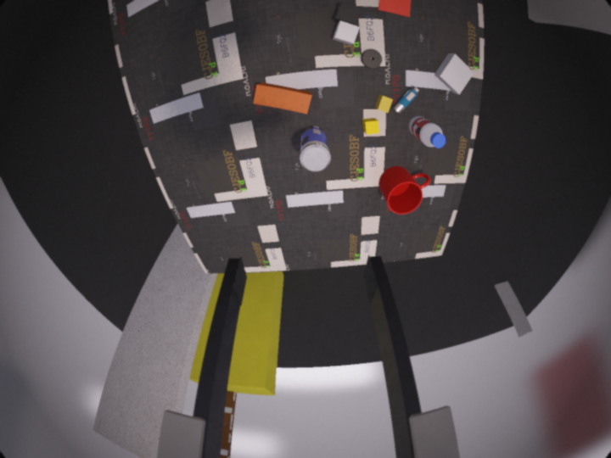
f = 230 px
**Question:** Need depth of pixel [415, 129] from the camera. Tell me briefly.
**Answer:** About 43.8 centimeters from the camera.

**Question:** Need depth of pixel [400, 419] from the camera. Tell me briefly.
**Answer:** About 6.3 centimeters from the camera.

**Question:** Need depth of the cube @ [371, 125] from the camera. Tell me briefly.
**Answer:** About 44.8 centimeters from the camera.

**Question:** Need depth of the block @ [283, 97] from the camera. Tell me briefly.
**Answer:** About 38.7 centimeters from the camera.

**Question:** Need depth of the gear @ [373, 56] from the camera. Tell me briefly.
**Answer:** About 36.1 centimeters from the camera.

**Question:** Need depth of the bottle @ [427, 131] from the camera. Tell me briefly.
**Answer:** About 39.9 centimeters from the camera.

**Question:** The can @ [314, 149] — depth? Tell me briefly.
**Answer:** About 38.0 centimeters.

